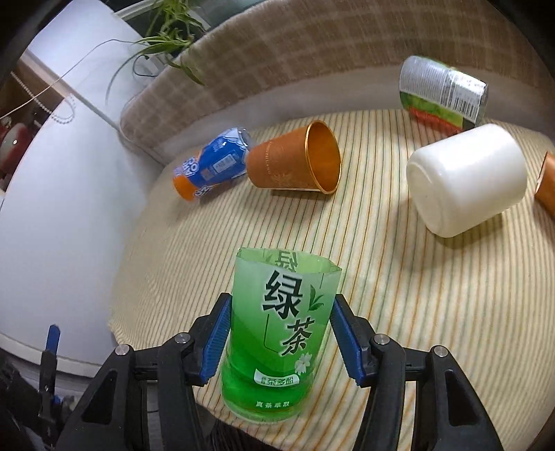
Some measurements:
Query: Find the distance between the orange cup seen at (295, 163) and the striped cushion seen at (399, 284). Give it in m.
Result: 0.132 meters
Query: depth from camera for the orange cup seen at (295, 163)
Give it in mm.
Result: 177 millimeters
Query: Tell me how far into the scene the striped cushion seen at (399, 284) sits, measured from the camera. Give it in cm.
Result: 14.8 centimeters
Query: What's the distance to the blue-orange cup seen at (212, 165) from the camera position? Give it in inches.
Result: 10.3 inches
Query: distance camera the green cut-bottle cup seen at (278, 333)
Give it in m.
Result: 0.094 meters
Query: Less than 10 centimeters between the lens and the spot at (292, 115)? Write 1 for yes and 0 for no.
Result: 0
